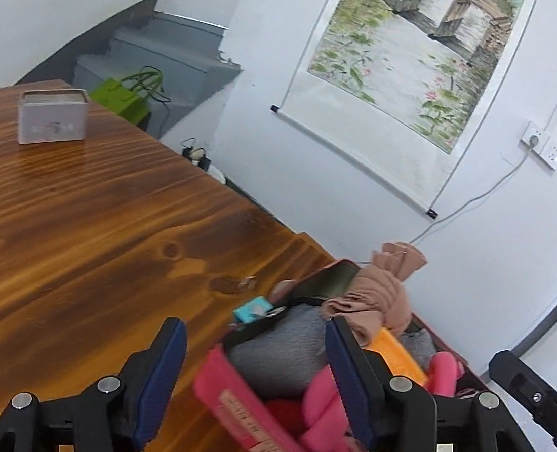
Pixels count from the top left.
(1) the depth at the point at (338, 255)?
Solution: The point at (338, 255) appears at a camera distance of 130.3 centimeters.
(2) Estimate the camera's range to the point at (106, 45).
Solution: The z-distance from the camera to the point at (106, 45) is 147.9 centimeters.
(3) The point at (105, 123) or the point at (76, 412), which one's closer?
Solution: Between the point at (76, 412) and the point at (105, 123), the lens is nearest to the point at (76, 412).
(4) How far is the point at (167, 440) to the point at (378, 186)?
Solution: As the crow flies, the point at (167, 440) to the point at (378, 186) is 111.6 centimeters.
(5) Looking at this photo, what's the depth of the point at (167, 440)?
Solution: The depth of the point at (167, 440) is 15.1 centimeters.
